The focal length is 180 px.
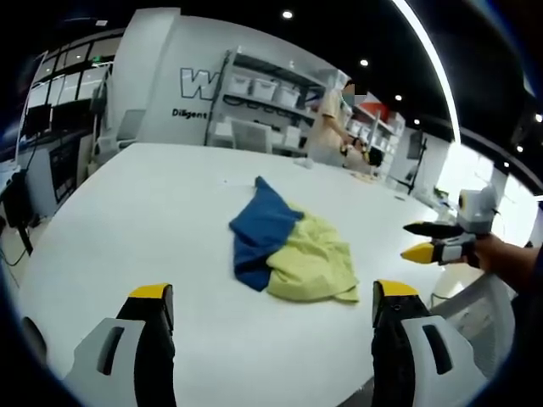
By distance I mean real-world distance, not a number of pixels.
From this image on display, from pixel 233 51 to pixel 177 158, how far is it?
178.1 centimetres

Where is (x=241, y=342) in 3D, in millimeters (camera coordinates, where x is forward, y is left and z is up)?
(151, 37, -152)

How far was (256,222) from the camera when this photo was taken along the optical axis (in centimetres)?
35.1

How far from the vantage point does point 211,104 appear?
2.238 metres

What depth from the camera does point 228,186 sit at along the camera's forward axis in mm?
534

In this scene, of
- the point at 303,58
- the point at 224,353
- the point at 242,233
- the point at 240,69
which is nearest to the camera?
the point at 224,353

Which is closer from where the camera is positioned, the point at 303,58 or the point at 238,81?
the point at 238,81

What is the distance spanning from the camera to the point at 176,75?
175.1 centimetres

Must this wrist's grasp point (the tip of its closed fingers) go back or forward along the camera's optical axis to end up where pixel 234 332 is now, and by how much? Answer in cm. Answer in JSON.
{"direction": "forward", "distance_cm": 3.6}

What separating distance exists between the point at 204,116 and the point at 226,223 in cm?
250.4

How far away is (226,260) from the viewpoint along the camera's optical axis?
0.263 meters

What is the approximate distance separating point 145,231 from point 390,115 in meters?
5.698

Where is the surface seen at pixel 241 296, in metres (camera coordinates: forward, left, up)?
(0.211, 0.045, -0.122)

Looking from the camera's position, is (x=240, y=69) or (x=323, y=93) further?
(x=323, y=93)

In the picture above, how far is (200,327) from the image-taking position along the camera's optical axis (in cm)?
15.2

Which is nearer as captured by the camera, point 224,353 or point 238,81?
point 224,353

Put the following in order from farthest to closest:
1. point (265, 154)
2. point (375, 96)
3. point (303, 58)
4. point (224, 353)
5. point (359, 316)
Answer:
1. point (375, 96)
2. point (303, 58)
3. point (265, 154)
4. point (359, 316)
5. point (224, 353)

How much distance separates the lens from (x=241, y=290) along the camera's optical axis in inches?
8.69

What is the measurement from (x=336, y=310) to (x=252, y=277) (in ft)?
0.435

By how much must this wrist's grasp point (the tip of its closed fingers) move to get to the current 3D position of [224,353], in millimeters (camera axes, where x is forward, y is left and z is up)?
(8, 51, -105)

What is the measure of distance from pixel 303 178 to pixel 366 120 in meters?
3.733

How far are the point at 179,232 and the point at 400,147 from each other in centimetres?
619.0

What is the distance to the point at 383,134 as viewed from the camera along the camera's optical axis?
158.45 inches

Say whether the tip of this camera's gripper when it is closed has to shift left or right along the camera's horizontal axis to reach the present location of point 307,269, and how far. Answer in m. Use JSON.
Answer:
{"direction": "right", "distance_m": 0.050}

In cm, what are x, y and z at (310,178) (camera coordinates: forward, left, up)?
(88.5, -17.2, 12.2)

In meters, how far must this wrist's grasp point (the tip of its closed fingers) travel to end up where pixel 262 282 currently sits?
0.126

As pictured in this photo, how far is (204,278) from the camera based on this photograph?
0.220m
